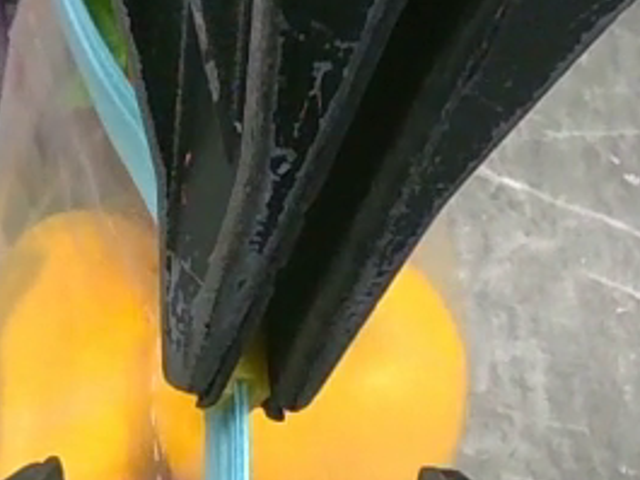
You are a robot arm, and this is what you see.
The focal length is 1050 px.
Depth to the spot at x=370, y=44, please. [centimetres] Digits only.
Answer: 10.8
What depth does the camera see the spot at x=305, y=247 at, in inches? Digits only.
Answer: 5.1
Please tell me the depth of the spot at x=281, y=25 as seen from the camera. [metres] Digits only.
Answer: 0.104
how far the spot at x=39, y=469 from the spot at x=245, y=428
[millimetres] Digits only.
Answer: 29
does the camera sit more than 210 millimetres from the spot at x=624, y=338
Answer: yes
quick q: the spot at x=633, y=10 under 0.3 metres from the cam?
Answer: no
